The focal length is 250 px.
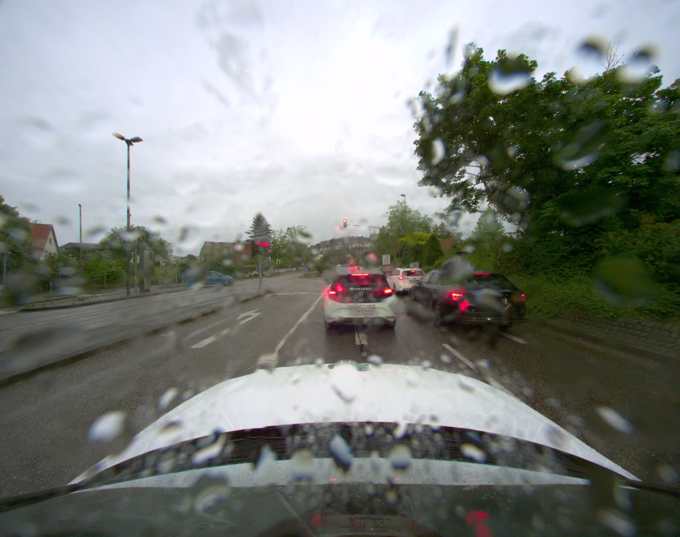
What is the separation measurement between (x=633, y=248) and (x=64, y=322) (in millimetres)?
16305

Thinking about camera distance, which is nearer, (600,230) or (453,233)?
(600,230)

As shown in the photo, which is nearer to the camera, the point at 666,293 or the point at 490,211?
the point at 666,293

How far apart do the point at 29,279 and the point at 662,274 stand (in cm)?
5040

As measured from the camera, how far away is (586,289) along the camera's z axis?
267 inches

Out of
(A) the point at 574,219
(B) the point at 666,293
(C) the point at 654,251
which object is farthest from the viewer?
(A) the point at 574,219

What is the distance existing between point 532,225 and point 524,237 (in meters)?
1.43

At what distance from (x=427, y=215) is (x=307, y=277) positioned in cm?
3421

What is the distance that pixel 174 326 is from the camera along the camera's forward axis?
674 centimetres

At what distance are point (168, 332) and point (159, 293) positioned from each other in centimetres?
1403

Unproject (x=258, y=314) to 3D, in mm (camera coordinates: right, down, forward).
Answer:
(-2875, 1565, 8514)

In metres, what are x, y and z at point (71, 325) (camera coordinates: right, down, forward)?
(-8.02, 1.68, 7.47)

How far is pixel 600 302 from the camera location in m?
6.08

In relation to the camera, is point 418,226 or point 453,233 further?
point 453,233

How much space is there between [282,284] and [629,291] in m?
21.2

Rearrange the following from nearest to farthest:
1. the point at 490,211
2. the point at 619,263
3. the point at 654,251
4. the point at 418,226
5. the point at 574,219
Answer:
the point at 654,251
the point at 619,263
the point at 574,219
the point at 490,211
the point at 418,226

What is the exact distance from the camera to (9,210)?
90.4 ft

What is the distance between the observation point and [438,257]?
21.4m

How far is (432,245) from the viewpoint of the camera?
25.8 m

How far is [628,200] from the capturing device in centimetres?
807

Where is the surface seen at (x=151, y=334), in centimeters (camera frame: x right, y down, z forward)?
(-452, 157, 596)

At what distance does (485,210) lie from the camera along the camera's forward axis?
13.3m

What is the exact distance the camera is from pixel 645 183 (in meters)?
7.03
